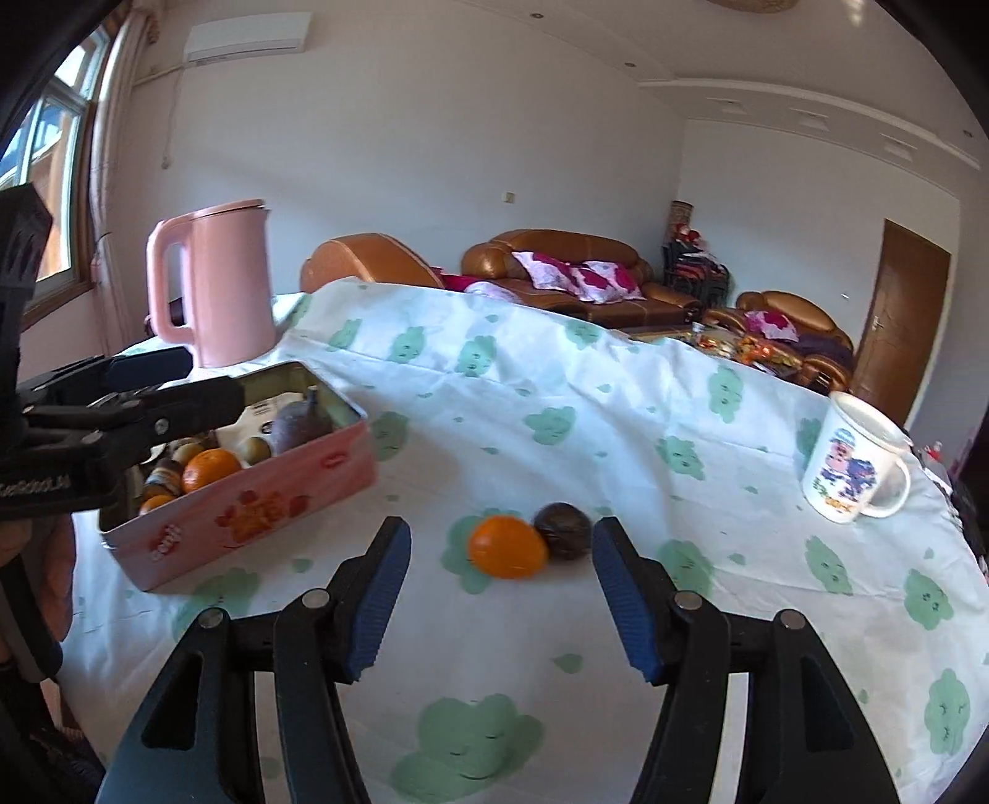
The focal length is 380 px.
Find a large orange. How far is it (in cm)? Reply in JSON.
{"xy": [502, 545], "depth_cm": 18.6}
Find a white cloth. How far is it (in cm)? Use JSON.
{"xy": [523, 409], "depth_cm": 36.6}
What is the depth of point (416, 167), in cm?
213.6
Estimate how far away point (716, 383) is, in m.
0.36
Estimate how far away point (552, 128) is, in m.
2.50
